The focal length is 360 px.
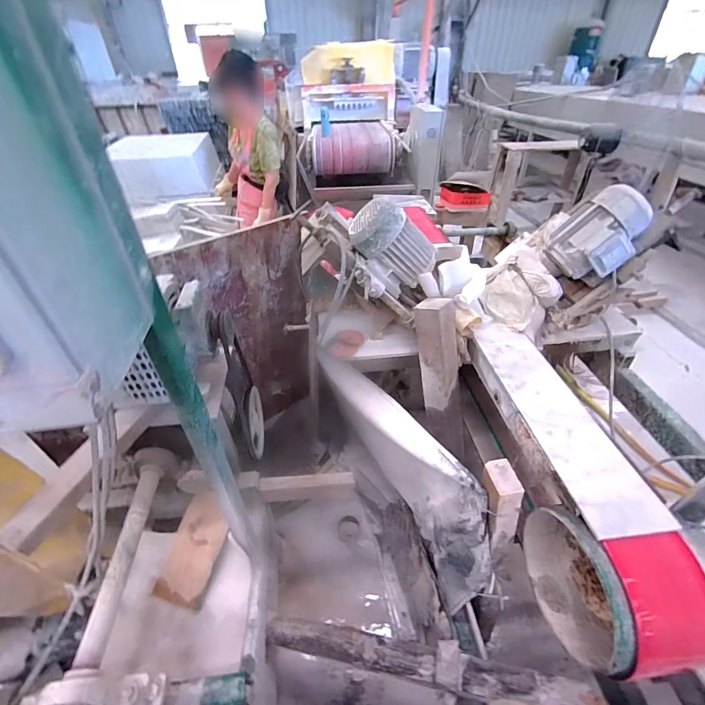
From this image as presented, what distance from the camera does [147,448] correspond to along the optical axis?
2.851 feet

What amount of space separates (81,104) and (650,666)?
3.849ft

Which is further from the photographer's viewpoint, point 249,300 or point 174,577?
point 249,300

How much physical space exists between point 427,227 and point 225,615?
1.546 meters

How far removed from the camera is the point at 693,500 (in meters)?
0.948

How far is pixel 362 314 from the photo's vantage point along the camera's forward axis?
4.055 feet

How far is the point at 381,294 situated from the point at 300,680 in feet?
3.654

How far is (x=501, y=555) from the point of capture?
810 millimetres

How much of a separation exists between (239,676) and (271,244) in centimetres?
111.4

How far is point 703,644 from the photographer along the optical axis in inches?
22.70

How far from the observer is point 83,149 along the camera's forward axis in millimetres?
329

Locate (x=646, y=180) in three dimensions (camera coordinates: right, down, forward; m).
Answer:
(1.731, -1.015, 2.119)

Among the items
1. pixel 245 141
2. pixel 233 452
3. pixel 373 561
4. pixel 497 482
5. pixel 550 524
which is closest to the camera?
pixel 497 482

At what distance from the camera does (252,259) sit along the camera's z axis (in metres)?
1.191

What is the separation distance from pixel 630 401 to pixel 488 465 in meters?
0.909

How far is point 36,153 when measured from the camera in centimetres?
27.4

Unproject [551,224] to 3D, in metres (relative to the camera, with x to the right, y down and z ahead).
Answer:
(0.666, -0.430, 1.206)

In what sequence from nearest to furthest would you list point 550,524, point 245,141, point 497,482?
point 497,482
point 550,524
point 245,141

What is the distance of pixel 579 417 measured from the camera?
2.580 ft

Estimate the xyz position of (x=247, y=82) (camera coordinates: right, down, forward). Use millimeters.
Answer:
(-532, -1366, 1821)

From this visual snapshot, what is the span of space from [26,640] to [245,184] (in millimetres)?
2133

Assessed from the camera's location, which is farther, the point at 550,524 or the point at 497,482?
the point at 550,524

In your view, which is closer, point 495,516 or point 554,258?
point 495,516
